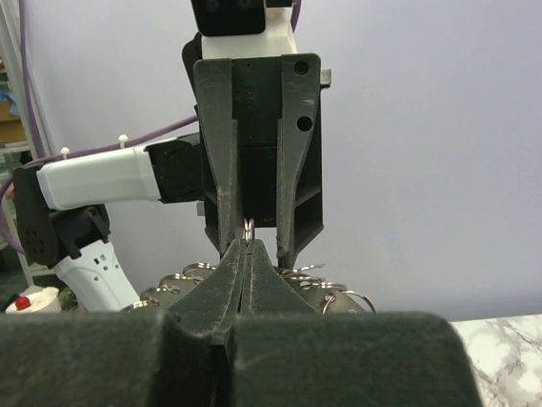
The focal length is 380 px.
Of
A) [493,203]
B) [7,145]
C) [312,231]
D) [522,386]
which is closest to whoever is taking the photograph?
[312,231]

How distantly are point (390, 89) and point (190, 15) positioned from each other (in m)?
0.37

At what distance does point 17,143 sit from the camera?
221.6 centimetres

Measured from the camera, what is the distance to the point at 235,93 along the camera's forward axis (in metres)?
0.22

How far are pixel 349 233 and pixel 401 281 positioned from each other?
0.502 feet

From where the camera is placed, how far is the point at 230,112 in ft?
0.66

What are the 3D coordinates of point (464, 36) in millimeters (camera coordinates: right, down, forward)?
(325, -280, 625)

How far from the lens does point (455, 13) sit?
61.5cm

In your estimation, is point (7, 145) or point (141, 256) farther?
point (7, 145)

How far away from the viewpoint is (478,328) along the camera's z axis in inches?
27.93

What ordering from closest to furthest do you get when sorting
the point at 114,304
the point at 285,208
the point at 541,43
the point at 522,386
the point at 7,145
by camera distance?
the point at 285,208 → the point at 114,304 → the point at 522,386 → the point at 541,43 → the point at 7,145

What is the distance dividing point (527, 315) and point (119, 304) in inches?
28.96

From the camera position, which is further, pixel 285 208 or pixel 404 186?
pixel 404 186

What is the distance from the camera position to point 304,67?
0.677 ft

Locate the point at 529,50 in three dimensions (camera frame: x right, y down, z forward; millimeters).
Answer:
(435, -257, 628)

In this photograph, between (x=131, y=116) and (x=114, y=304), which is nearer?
(x=114, y=304)

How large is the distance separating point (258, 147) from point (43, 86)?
0.64 m

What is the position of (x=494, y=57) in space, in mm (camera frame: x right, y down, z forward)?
(380, -248, 634)

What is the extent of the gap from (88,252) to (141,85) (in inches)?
13.25

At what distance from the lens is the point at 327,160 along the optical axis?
0.70m

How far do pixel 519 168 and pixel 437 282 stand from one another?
0.27 m

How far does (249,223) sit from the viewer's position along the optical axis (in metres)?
0.23

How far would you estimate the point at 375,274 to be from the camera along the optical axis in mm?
763
